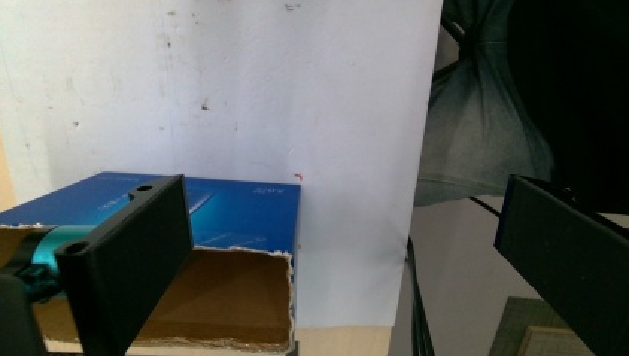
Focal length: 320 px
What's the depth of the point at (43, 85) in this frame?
~36 centimeters
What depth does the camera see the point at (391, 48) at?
~35 centimeters
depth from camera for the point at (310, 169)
~39 centimeters
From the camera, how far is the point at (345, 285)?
~43 centimeters
